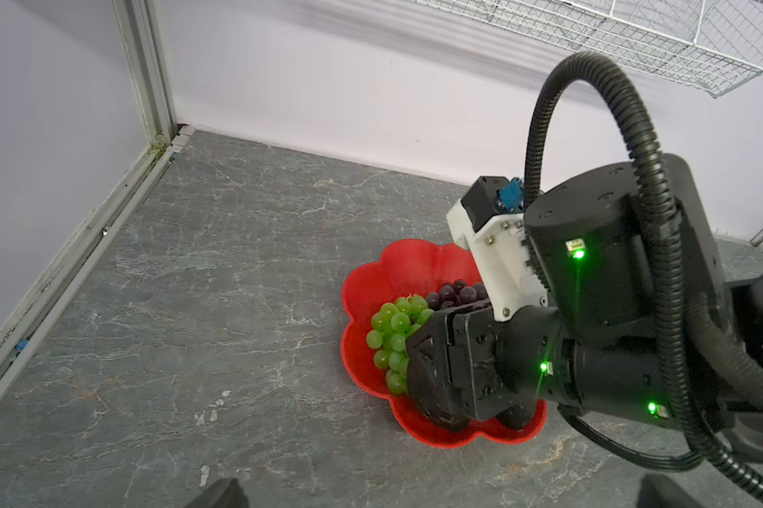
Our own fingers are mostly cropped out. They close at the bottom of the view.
The red flower-shaped fruit bowl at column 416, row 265 appears at a camera distance of 20 in.
With respect to the fingers, the red flower-shaped fruit bowl is located on the left.
